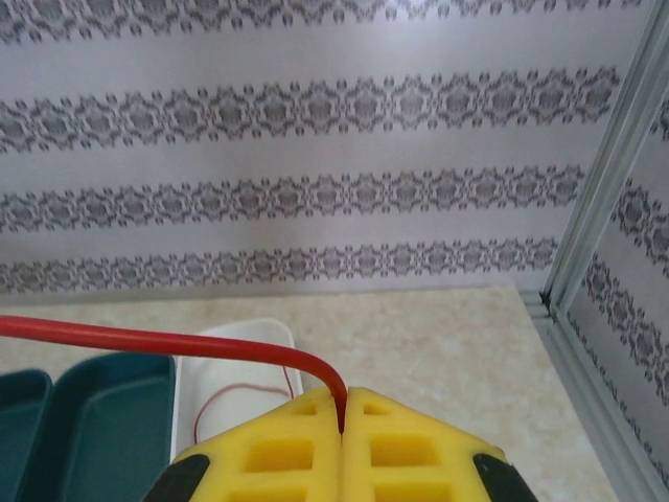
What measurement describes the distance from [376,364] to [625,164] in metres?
0.443

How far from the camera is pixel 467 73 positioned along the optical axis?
0.508m

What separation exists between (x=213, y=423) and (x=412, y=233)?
0.409m

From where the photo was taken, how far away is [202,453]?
0.064 meters

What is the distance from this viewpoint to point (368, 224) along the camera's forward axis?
2.153 feet

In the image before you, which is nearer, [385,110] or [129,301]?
[385,110]

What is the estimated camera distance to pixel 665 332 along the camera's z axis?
1.659 feet

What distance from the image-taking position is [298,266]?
2.326ft

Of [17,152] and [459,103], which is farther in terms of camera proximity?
[17,152]

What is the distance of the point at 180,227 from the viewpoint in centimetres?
65.6

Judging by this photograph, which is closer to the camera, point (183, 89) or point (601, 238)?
point (183, 89)

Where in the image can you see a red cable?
(158, 340)

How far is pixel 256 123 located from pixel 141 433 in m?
0.449

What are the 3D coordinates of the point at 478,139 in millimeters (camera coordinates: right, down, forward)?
(197, -159, 564)

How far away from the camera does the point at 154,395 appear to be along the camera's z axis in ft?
1.971

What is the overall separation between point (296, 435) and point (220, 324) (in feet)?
2.191

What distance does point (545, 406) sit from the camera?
1.835 ft

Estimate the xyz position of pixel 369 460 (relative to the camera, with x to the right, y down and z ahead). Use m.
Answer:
(0.005, 0.032, 0.064)
